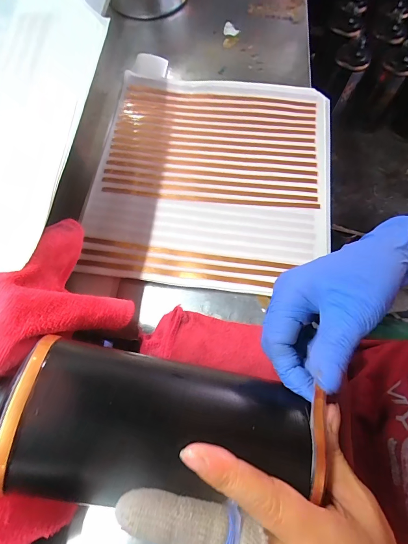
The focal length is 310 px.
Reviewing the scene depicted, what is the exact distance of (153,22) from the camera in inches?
21.51

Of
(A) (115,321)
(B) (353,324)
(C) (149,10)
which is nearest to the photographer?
(B) (353,324)

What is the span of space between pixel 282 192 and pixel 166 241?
148 millimetres

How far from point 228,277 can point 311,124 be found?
0.246m

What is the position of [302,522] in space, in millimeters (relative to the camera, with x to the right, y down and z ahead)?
(45, 113, 141)

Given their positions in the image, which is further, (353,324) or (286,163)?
(286,163)

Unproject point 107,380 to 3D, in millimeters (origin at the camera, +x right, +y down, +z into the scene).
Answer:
(-55, 61, 177)

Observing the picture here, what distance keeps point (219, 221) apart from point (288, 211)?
0.262 ft

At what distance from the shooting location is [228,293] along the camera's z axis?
1.076 feet

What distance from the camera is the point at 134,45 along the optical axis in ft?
1.734

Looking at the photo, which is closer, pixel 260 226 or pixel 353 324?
pixel 353 324

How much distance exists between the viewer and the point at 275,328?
0.646 ft

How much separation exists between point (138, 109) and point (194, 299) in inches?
11.09

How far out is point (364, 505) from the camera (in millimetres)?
168

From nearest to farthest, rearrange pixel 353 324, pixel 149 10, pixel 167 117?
pixel 353 324 < pixel 167 117 < pixel 149 10

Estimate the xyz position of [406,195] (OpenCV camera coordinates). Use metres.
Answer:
(0.482, -0.184, 0.745)

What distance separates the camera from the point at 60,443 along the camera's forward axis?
0.506 feet

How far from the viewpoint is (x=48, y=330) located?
193 mm

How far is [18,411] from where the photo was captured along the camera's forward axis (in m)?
0.155

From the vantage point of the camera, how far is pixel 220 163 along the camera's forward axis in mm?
390

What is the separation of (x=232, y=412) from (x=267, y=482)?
0.044 m

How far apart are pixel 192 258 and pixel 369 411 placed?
249mm

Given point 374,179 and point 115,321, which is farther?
point 374,179
